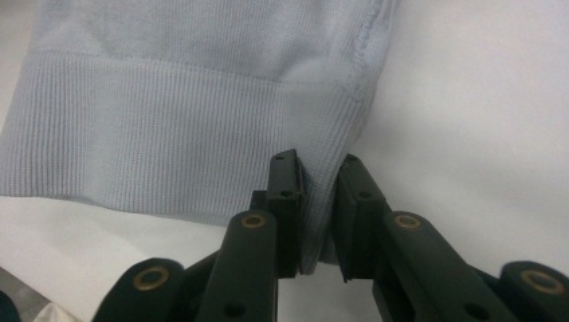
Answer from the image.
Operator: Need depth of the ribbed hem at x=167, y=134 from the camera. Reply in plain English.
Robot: Maybe 119 millimetres.
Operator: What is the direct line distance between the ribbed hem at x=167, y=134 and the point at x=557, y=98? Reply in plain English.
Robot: Around 169 millimetres, point to point.
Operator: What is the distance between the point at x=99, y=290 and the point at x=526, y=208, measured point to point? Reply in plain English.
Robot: approx 183 millimetres
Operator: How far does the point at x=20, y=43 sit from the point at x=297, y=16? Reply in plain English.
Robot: 171 millimetres
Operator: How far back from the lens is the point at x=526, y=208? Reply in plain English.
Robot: Somewhere near 115 millimetres.
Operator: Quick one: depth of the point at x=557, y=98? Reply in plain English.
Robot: Its depth is about 128 millimetres.
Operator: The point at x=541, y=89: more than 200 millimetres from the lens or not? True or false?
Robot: False.
